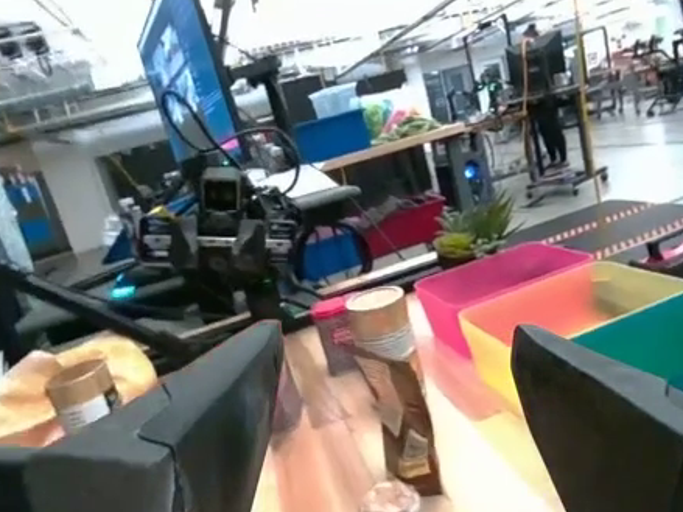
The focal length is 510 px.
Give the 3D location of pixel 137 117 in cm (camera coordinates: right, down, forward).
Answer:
(-210.2, -142.9, 523.5)

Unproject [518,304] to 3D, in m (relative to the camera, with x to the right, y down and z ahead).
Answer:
(0.195, 0.053, 0.550)

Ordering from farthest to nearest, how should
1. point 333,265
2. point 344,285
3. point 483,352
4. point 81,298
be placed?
point 333,265, point 344,285, point 81,298, point 483,352

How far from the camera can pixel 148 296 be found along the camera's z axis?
1.062m

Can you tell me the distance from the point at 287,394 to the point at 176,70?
3.091ft

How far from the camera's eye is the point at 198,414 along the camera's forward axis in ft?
0.216

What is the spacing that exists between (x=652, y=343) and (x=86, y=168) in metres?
5.718

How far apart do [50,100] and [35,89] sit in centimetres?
15.9

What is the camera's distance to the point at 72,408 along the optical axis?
1.646ft

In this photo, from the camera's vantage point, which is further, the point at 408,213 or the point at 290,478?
the point at 408,213

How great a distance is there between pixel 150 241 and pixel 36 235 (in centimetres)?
545.1

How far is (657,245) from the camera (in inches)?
88.70

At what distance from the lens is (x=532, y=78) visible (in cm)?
495.5

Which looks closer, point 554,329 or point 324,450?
point 324,450

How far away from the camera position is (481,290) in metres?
0.690

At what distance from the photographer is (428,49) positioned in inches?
199.61

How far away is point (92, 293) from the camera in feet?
4.012

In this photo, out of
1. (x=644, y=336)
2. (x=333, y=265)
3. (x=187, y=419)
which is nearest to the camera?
(x=187, y=419)

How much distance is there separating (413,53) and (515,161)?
1.729m

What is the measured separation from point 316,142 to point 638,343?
2873 mm

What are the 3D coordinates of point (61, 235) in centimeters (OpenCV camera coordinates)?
(-292.6, -21.0, 529.6)

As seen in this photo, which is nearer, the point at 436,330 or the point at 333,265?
the point at 436,330

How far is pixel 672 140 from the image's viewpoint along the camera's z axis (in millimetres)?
5447
